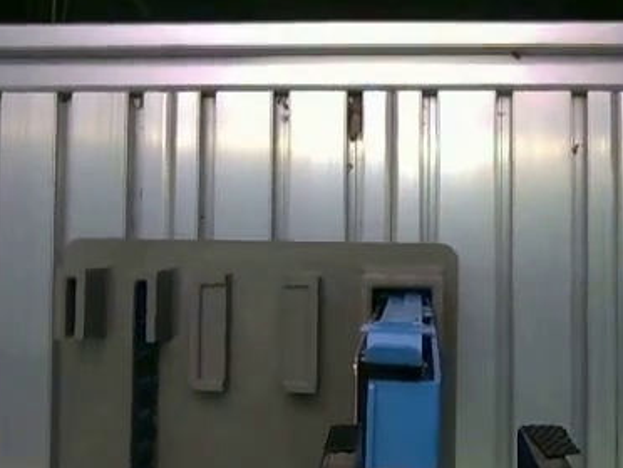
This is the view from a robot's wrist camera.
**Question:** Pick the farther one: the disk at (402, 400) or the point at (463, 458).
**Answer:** Looks like the point at (463, 458).

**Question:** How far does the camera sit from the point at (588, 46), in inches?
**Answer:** 13.1 in or so.

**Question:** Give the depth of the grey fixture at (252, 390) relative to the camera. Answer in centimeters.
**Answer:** Its depth is about 35.4 cm.

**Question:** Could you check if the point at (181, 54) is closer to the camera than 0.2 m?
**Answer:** No.

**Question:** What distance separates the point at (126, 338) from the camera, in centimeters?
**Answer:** Roughly 34.1 cm from the viewpoint.

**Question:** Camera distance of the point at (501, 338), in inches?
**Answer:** Roughly 13.5 in.

